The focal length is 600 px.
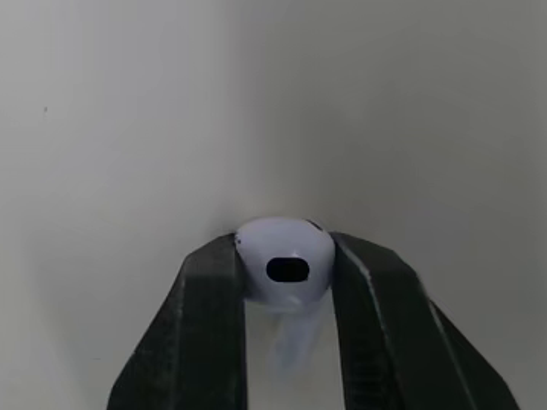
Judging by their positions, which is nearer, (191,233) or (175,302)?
(175,302)

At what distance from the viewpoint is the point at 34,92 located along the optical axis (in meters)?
0.090

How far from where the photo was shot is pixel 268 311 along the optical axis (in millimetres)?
100

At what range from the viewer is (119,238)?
0.101m

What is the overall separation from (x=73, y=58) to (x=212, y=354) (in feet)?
0.164

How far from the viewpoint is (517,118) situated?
96 millimetres

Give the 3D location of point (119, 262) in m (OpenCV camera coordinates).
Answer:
(-0.027, 0.010, 0.103)

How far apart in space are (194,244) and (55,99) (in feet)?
0.108

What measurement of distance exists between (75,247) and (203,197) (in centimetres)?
2.5

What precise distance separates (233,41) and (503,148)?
0.153 ft

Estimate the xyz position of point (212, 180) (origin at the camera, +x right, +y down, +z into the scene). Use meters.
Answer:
(-0.010, -0.004, 0.097)

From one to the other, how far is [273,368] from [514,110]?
0.195 feet

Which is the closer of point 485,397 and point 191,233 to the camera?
point 485,397

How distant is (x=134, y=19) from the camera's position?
86 millimetres

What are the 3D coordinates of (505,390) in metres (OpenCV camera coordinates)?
(0.026, 0.021, 0.068)

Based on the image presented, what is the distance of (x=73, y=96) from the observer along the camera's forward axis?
0.298ft

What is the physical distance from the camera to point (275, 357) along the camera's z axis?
0.106 m

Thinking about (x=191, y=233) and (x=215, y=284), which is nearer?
(x=215, y=284)

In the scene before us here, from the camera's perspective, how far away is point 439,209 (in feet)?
0.333

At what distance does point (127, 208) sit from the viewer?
0.099 meters

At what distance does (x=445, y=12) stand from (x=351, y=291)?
43mm
